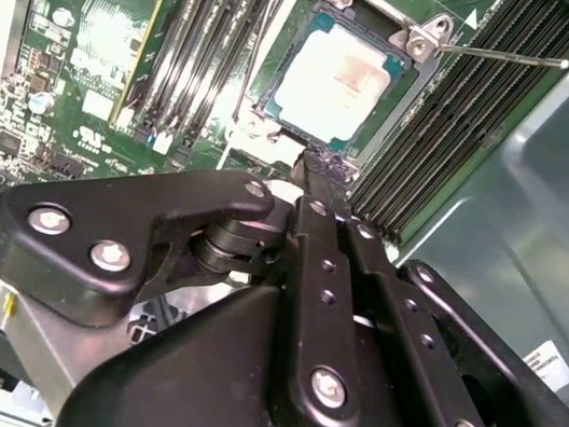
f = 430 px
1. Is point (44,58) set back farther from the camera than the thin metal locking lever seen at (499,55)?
yep
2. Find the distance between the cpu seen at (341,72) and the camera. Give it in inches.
approx. 7.6 inches
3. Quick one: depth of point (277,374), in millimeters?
approx. 66 millimeters
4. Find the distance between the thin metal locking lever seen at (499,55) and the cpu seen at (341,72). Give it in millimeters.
approx. 67 millimeters
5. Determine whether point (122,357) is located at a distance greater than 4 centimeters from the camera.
yep
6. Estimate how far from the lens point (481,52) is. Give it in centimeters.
approx. 15.9 centimeters
